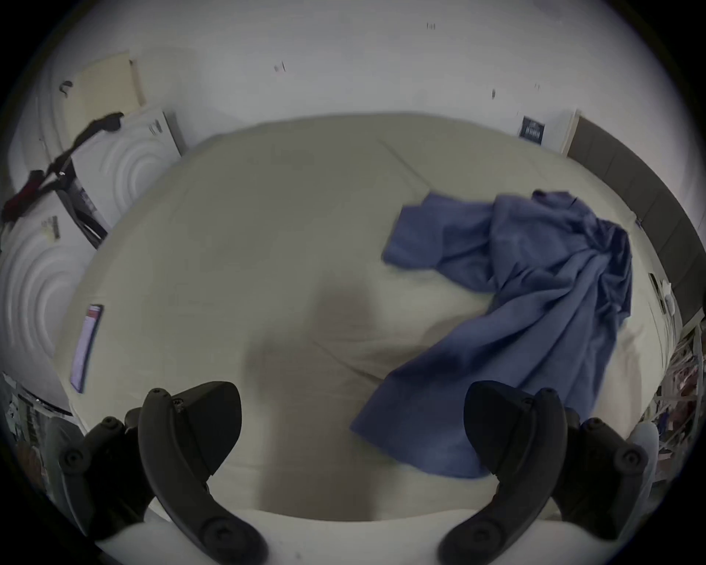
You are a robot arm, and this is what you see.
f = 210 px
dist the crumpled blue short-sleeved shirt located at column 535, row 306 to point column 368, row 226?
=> 186 millimeters.
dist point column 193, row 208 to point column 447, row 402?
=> 419 millimeters.
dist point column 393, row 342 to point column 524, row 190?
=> 387 millimeters.
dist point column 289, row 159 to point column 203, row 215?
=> 186 millimeters.
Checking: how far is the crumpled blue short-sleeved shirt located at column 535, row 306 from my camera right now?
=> 141 millimeters.
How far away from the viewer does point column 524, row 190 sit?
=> 279 millimeters.
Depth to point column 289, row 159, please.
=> 334 millimeters.
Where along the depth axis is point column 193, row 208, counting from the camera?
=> 270 millimeters.
